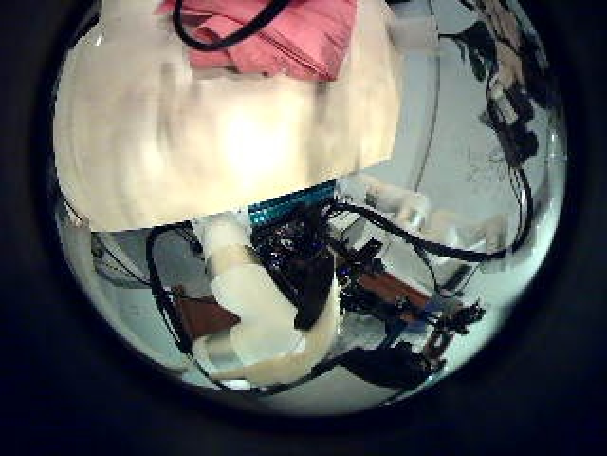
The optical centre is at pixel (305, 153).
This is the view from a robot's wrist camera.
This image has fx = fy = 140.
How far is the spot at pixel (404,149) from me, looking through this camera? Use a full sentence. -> Seen from the camera, the spot at pixel (404,149) lies at a depth of 1015mm.
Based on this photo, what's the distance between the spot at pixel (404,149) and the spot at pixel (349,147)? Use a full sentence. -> The spot at pixel (349,147) lies at a distance from the spot at pixel (404,149) of about 876mm.
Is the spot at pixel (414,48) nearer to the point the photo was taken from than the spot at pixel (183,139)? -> no
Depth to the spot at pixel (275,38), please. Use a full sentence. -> Measured from the camera, the spot at pixel (275,38) is 156mm away.
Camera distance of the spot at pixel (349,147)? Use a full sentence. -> Looking through the camera, the spot at pixel (349,147) is about 441mm away.
